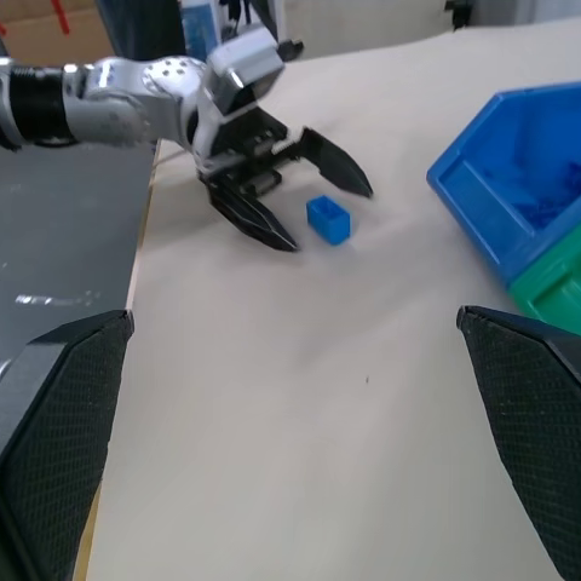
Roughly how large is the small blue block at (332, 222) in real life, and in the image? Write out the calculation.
Physical size ≈ 3.7 cm
Edges: (308, 202), (349, 236)
Size in pixels = √((349 − 308)² + (236 − 202)²) = 53 px
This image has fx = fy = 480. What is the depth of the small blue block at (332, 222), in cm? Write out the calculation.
Distance from the camera = focal length × physical size / size in pixels = 480 × 3.7 / 53 = 33.5 cm
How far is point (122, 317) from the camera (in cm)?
9.7
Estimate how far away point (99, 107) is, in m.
0.367
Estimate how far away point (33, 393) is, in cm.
6.3
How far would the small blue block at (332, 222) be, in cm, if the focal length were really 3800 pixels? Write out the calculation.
Distance from the camera = focal length × physical size / size in pixels = 3800 × 3.7 / 53 = 265.3 cm
